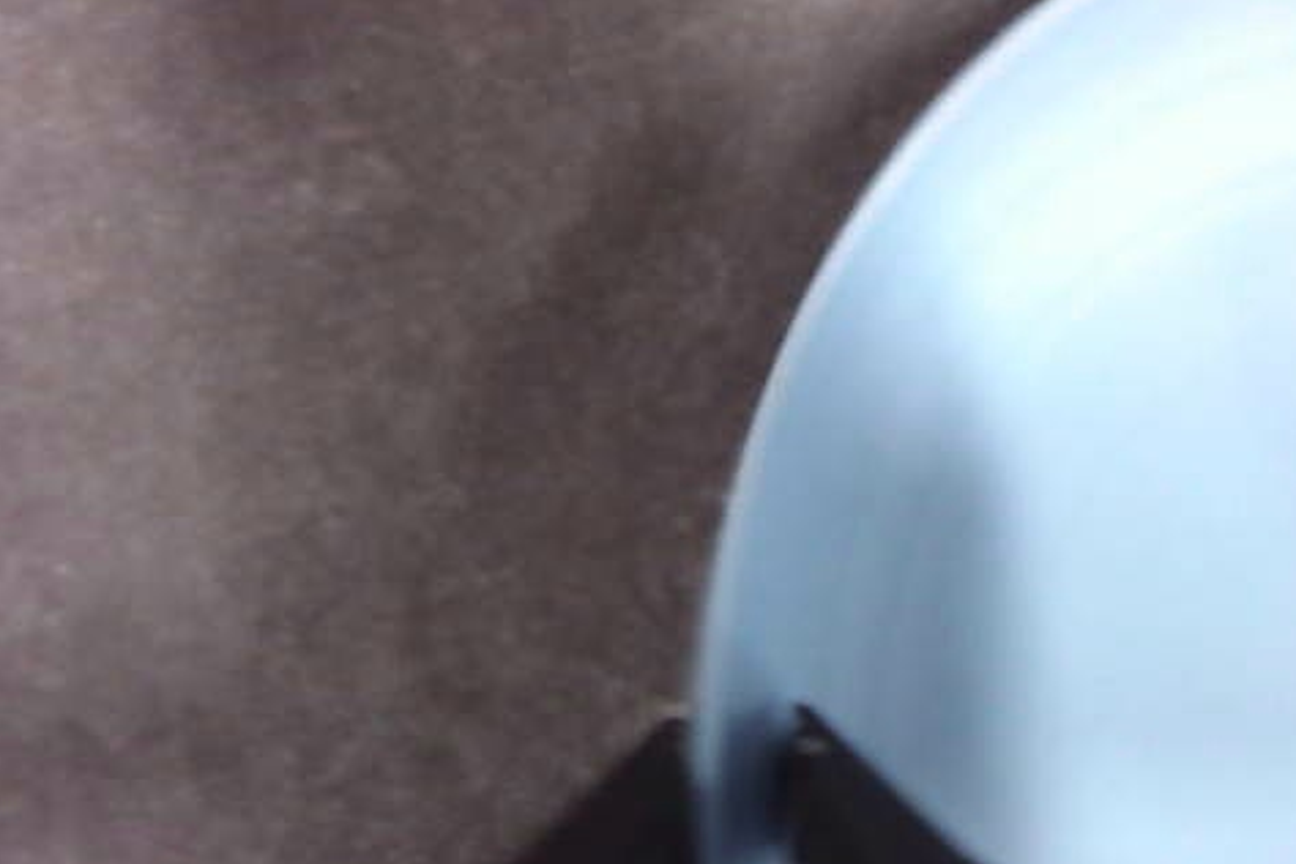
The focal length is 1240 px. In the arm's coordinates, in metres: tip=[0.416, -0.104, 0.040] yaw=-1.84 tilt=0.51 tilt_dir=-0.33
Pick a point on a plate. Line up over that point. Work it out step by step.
Plate: pixel (1163, 523)
Where the gripper would land: (749, 789)
Offset right in the picture ≈ 0.052 m
Offset up in the picture ≈ 0.031 m
Picture right, in the arm's axes = (cos(yaw), sin(yaw)) = (cos(-1.84), sin(-1.84)) = (-0.266, -0.964)
Picture up, in the arm's axes = (-sin(yaw), cos(yaw)) = (0.964, -0.266)
Move = offset right * picture right + offset up * picture up = 0.052 * (-0.266, -0.964) + 0.031 * (0.964, -0.266) = (0.016, -0.058) m
Target = tip + move = (0.416, -0.104) + (0.016, -0.058) = (0.432, -0.162) m
Distance to move = sqrt(0.016^2 + (-0.058)^2) = 0.060 m
Already lined up (within 0.02 m)? 0.060 >= 0.02, so no
